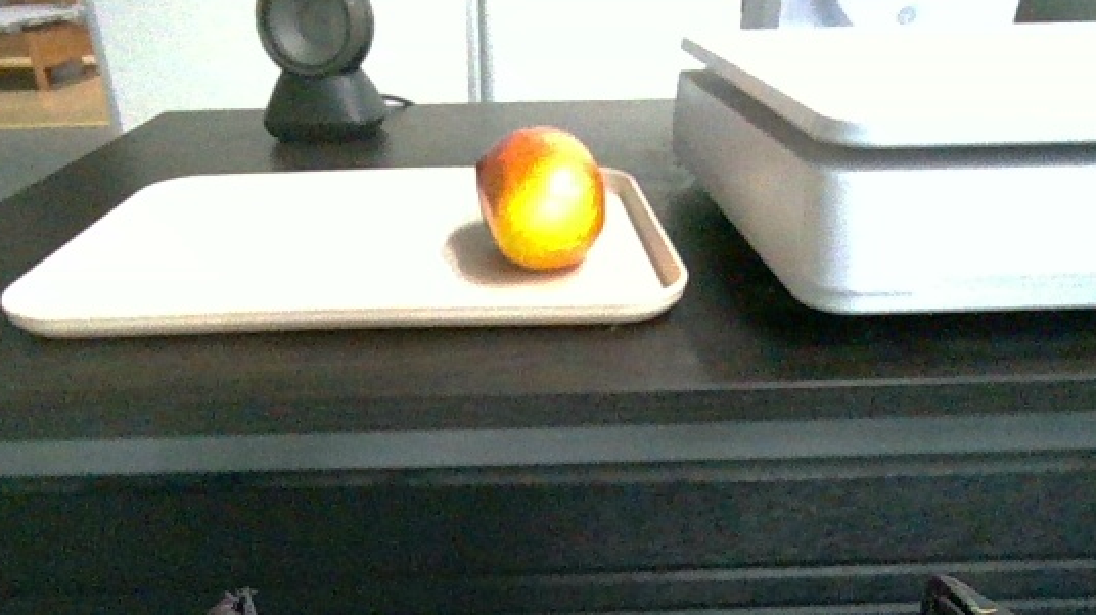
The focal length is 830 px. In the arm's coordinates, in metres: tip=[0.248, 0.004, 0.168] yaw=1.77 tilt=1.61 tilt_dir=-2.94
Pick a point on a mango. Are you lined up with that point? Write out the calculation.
Mango: pixel (538, 195)
Where the gripper would land if it went straight down: below the image
Gap right in the image ≈ 0.004 m
Gap up in the image ≈ 0.302 m
Image right, in the arm's axes = (cos(yaw), sin(yaw)) = (cos(1.77), sin(1.77)) = (-0.198, 0.980)
Image up, in the arm's axes = (-sin(yaw), cos(yaw)) = (-0.980, -0.198)
Move = gap right × image right + gap up × image up = 0.004 × (-0.198, 0.980) + 0.302 × (-0.980, -0.198) = (-0.297, -0.056) m
Target = tip + move = (0.248, 0.004) + (-0.297, -0.056) = (-0.049, -0.052) m
Length of the move = √((-0.297)² + (-0.056)²) = 0.302 m
Lined up (within 0.02 m)? 0.302 ≥ 0.02, so no
